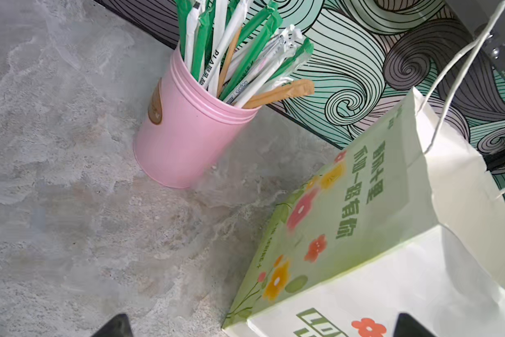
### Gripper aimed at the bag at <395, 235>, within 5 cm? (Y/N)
N

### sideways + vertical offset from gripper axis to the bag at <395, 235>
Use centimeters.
right: 8 and down: 3

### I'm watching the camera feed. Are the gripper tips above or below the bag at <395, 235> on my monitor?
below

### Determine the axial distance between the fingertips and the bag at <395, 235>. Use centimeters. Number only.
8

